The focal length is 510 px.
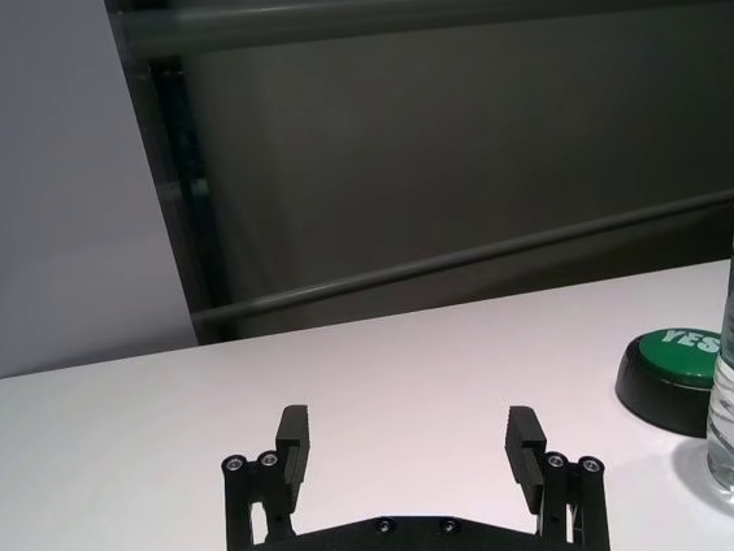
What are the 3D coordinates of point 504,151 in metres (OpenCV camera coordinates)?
(0.221, -0.199, 0.812)

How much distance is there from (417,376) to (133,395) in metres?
0.24

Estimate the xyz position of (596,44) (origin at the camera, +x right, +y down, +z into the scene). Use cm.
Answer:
(36.2, -36.3, 79.0)

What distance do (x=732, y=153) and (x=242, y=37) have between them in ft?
3.04

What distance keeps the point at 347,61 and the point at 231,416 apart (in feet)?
1.65

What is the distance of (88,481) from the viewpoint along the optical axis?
1.082ft

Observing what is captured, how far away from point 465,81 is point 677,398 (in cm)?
58.8

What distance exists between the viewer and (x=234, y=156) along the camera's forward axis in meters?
0.69

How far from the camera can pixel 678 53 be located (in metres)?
0.84

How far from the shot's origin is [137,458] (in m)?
0.35

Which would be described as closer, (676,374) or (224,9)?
(676,374)

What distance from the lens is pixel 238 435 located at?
13.90 inches

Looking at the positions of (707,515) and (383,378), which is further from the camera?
(383,378)

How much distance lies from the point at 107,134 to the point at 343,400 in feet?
1.05

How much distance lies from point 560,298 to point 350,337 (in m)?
0.21

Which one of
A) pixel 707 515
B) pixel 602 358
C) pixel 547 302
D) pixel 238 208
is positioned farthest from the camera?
pixel 238 208

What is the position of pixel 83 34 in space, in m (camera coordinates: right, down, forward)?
(-0.238, -0.203, 0.435)

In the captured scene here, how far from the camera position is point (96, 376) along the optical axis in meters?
0.47

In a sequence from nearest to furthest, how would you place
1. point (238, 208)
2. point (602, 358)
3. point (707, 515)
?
point (707, 515) → point (602, 358) → point (238, 208)

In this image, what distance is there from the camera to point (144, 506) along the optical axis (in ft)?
0.98

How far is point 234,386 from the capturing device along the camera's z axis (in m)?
0.42

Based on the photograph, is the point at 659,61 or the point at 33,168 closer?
the point at 33,168

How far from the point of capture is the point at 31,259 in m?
0.48
